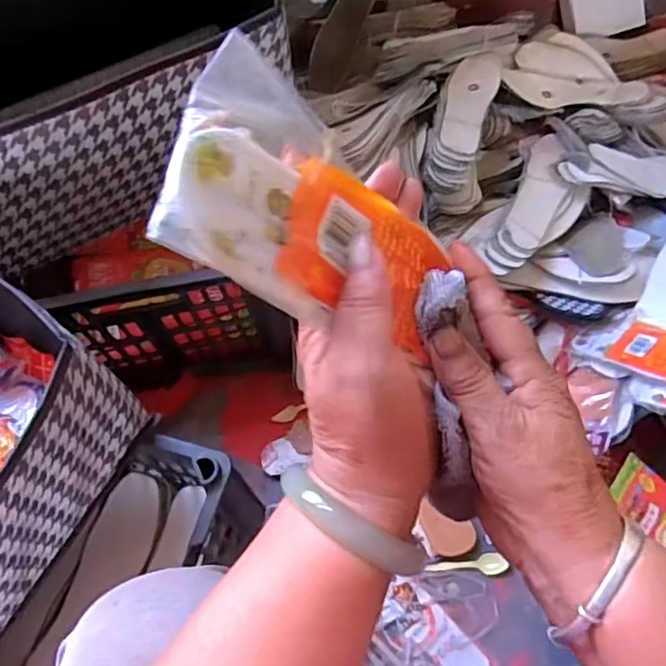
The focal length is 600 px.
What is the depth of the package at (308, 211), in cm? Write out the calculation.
Endpoints: (181, 120), (450, 268)
Actual size ≈ 12.9 cm
Apparent size = sqrt((450 - 181)^2 + (268 - 120)^2) = 307 px
Depth = focal length * actual size / apparent size = 600 * 12.9 / 307 = 25.2 cm
